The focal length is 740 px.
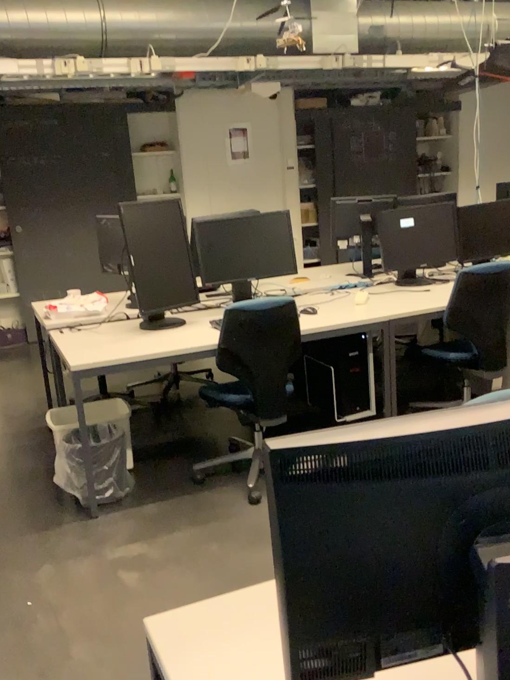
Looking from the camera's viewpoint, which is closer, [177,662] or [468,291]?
[177,662]

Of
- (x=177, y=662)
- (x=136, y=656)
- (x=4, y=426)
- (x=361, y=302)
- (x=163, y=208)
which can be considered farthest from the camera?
(x=4, y=426)

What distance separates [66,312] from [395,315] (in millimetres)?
1843

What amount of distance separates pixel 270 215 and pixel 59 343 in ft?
4.54

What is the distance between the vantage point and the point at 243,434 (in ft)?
12.5

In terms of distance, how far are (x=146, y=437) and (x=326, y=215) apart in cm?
197

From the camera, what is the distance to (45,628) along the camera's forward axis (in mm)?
2565

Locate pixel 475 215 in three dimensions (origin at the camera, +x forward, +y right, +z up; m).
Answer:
(4.88, 1.47, 0.83)

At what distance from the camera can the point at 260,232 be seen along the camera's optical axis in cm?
408

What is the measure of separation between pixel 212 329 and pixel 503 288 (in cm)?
150

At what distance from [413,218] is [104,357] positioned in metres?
2.18

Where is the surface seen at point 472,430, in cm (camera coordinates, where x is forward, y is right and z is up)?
(91, 27, -11)

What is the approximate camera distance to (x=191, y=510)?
338cm

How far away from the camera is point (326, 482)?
2.89ft

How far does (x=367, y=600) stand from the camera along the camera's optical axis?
929mm

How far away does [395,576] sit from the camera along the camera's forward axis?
918 millimetres

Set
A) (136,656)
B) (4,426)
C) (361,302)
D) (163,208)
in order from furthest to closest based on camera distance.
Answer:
(4,426) → (361,302) → (163,208) → (136,656)

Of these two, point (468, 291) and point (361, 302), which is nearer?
point (468, 291)

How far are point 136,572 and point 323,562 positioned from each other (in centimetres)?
213

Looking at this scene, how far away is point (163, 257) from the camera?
376 centimetres

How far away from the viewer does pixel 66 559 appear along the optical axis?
3.01 m

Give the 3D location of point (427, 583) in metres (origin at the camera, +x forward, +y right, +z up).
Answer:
(0.93, 0.22, -0.31)

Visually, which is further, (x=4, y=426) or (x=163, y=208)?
(x=4, y=426)
